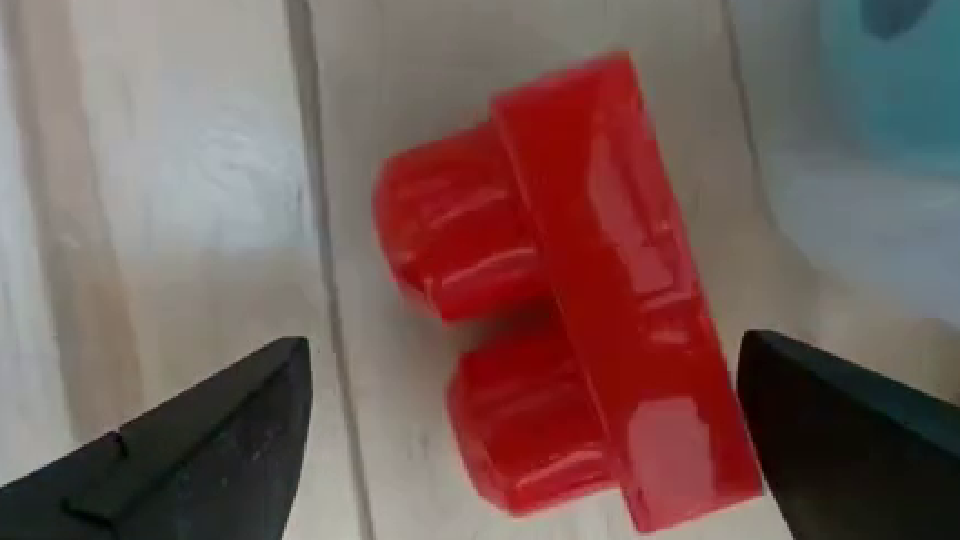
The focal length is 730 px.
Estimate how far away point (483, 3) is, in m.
0.122
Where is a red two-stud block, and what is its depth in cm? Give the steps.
Pixel: (525, 207)
Endpoints: (491, 105), (613, 483)
Size in pixels = √((613 - 491)² + (483 - 105)²) = 397 px
Physical size ≈ 5.6 cm
Distance from the camera = focal length · physical size / size in pixels = 730 · 5.6 / 397 = 10.3 cm
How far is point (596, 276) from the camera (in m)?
0.096
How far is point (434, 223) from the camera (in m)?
0.101
